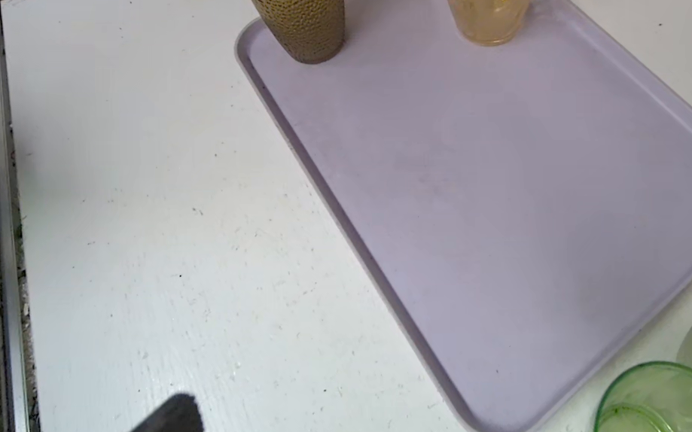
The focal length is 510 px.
[request] Camera-to-lilac tray at column 499, row 185 range?
[reply] 14.4 inches
[request] Please report the distance between the lens and pixel column 114, row 176.
[reply] 17.4 inches
[request] Using depth, how far is pixel column 18, row 281 from the lilac tray at column 499, row 185?
[reply] 14.2 inches
[request] Work out which of pixel column 607, row 421 and pixel column 33, row 238 is closer to the camera.
[reply] pixel column 607, row 421
[request] Tell me which of pixel column 18, row 281 and pixel column 563, row 291 is more distant from the lens.
[reply] pixel column 18, row 281
[request] How far from the camera would you say pixel column 588, row 181 is?
[reply] 13.8 inches
